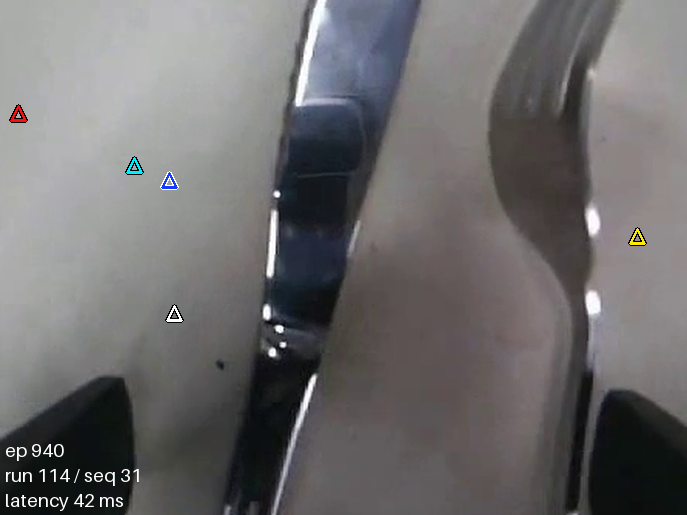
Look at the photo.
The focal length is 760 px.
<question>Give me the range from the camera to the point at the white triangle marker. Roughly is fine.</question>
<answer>128 millimetres</answer>
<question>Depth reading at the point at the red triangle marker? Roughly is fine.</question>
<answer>122 millimetres</answer>
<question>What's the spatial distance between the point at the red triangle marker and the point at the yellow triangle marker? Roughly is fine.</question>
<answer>106 millimetres</answer>
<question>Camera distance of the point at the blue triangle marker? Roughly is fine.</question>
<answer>126 millimetres</answer>
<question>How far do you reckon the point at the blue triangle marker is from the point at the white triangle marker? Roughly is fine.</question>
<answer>22 millimetres</answer>
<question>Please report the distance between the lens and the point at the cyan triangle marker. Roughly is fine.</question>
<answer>125 millimetres</answer>
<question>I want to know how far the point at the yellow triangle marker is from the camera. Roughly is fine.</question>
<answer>134 millimetres</answer>
